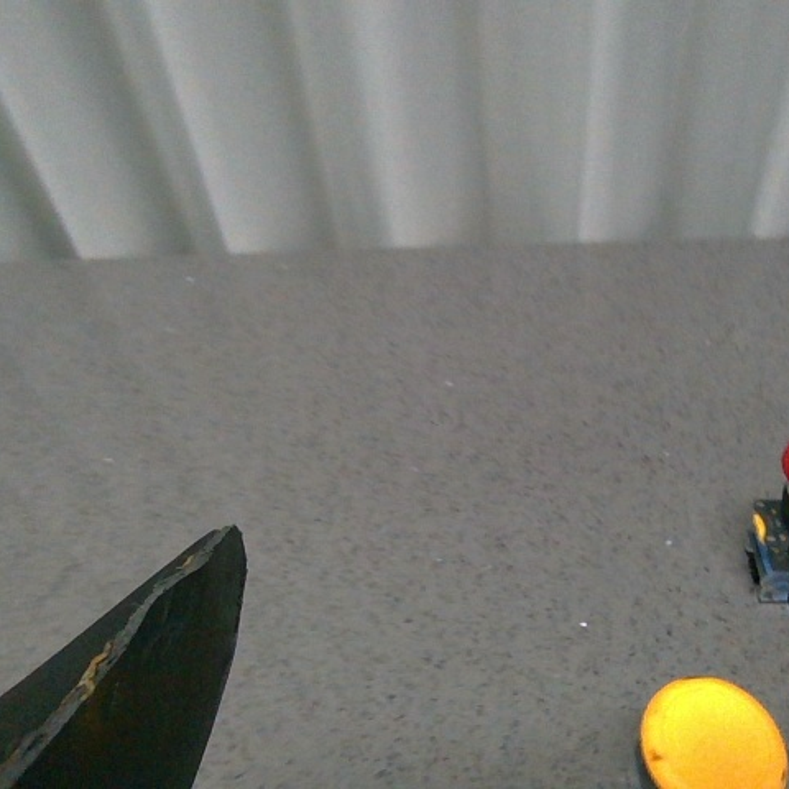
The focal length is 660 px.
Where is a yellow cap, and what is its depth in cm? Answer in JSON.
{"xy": [710, 738], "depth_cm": 18.3}
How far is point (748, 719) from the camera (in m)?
0.19
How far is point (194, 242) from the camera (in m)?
0.64
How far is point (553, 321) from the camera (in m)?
0.48
